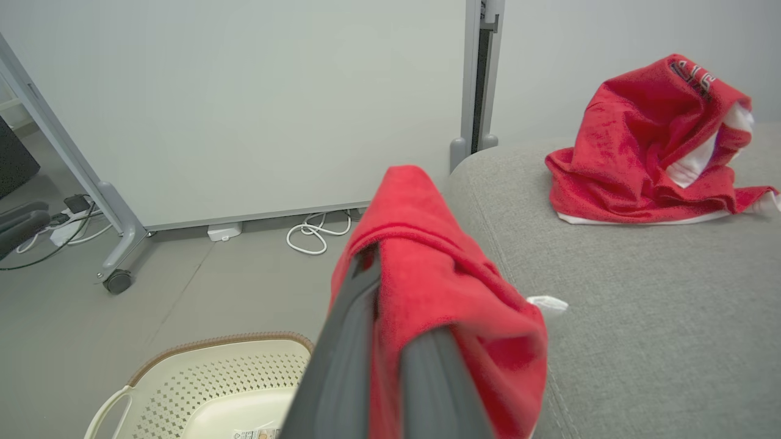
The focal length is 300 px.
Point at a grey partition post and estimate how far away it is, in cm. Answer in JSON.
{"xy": [99, 188], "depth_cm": 76.4}
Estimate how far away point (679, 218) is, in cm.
25.3
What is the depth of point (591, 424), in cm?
17.5
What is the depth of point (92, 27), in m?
0.549
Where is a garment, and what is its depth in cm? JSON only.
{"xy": [644, 172], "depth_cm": 25.6}
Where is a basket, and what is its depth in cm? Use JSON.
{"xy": [210, 391], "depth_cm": 50.1}
